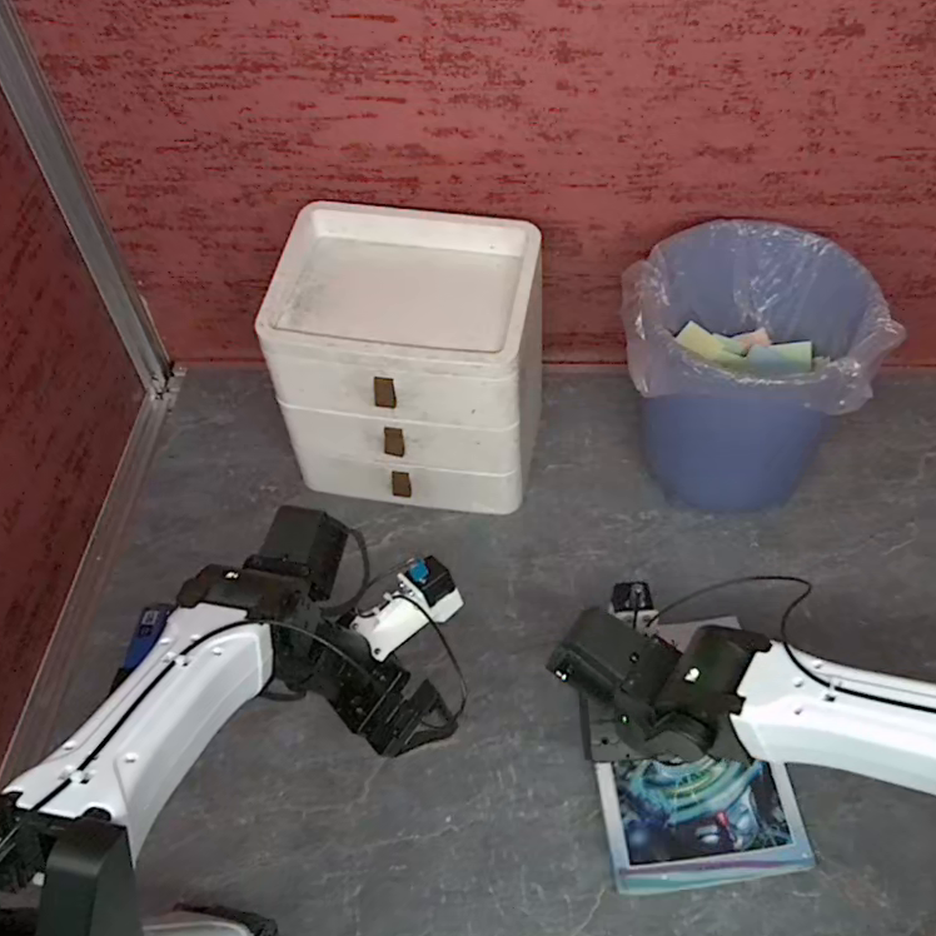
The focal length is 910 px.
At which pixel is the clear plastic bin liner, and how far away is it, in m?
(731, 308), 1.063 m
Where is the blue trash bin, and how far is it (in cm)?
(732, 442), 98.3 cm
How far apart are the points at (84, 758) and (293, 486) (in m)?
0.650
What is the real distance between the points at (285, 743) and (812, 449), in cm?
65.3
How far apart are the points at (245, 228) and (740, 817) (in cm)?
85.6
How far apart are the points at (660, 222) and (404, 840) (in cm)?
72.9
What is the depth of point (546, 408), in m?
1.194
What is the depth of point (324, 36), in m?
0.910
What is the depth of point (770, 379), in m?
0.843
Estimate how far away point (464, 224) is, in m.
1.001
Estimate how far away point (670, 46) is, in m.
0.918
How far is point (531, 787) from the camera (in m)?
0.878
